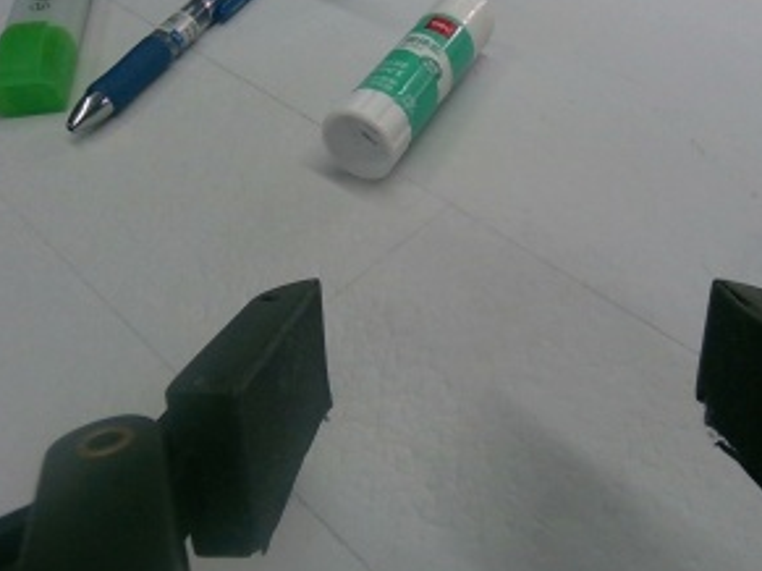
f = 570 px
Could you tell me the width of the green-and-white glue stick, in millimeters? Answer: 24
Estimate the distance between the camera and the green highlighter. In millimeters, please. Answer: 207
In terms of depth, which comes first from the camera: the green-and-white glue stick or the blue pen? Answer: green-and-white glue stick
